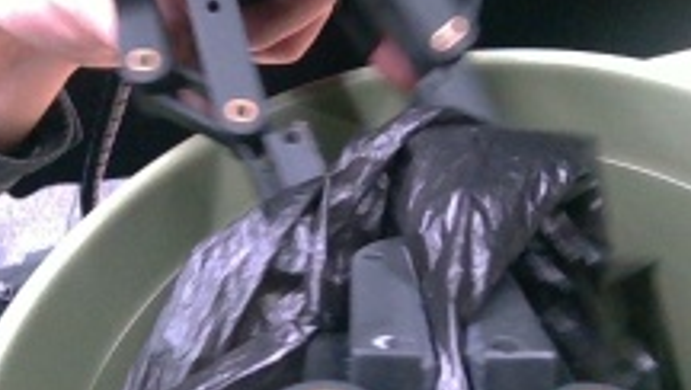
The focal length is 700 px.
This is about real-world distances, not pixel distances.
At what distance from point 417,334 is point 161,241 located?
0.453 feet

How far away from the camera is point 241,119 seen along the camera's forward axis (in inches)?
6.08

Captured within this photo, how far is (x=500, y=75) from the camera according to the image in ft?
0.69

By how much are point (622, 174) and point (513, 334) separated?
145 mm

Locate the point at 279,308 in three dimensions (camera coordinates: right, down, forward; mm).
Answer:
(-11, 20, 121)

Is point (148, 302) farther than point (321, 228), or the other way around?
point (148, 302)

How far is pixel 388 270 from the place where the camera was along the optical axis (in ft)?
0.32

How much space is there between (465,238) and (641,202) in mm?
135

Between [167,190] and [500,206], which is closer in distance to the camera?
[500,206]

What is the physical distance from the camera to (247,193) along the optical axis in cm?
22.2

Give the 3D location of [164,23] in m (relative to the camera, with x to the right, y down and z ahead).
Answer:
(-0.041, -0.039, 0.162)

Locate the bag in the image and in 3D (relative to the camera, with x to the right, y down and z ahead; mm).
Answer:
[475, 196], at (20, 0, 107)

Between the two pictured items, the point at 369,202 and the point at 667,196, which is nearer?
the point at 369,202

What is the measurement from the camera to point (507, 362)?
0.255 ft

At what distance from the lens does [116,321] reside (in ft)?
0.64

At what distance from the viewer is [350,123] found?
0.739 ft

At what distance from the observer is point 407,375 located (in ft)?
0.25

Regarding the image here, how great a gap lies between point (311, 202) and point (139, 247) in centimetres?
9.0
